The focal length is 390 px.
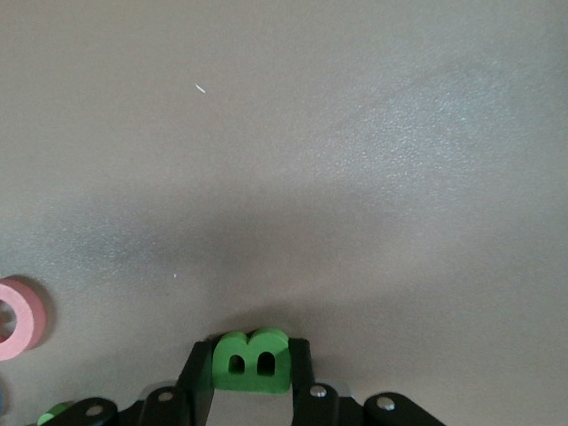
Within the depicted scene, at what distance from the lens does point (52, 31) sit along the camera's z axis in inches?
6.11

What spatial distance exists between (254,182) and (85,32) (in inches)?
3.60

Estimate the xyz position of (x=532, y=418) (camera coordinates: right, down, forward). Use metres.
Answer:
(0.099, 0.082, 0.152)

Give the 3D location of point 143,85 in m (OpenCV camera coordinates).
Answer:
(-0.056, -0.051, 0.154)

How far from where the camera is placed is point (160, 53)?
153 millimetres

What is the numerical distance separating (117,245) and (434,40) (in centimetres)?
14.9

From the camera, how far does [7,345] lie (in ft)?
0.507

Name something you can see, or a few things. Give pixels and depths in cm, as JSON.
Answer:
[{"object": "pinkish-red letter", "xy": [0, 319], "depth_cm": 16.2}]

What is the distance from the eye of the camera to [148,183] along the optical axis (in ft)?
0.513

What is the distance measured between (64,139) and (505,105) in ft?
0.574

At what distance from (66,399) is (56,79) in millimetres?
136

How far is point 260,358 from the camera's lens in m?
0.153

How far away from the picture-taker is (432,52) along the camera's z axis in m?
0.149

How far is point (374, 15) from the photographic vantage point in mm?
149

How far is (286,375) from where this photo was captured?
14.8 centimetres
